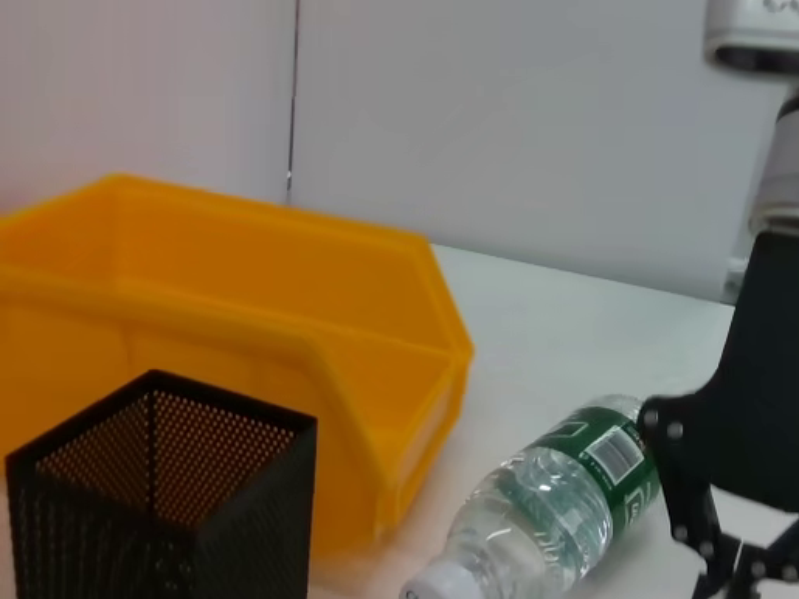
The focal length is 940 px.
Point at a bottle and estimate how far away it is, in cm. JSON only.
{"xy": [543, 519], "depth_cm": 39.4}
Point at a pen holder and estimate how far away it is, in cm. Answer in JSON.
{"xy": [155, 519], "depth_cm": 27.4}
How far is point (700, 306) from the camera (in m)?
0.771
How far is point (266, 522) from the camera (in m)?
0.310
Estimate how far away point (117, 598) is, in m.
0.290
